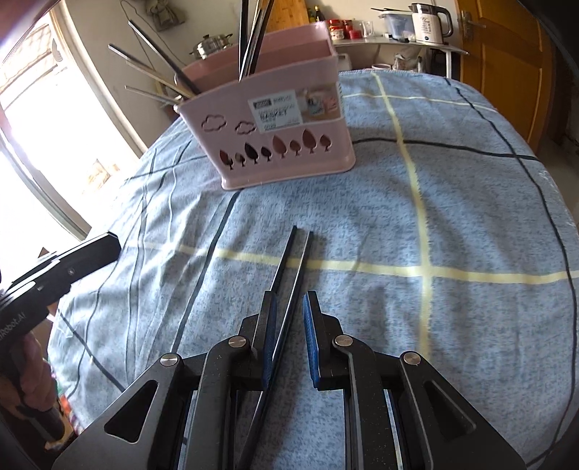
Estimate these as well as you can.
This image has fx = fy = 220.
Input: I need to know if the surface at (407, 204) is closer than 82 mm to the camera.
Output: No.
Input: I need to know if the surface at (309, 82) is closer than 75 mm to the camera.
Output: No.
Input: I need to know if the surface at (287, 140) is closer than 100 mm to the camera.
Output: No.
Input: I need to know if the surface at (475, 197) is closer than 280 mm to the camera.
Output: Yes.
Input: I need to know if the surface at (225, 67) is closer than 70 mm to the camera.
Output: No.
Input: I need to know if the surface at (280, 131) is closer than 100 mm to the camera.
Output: No.
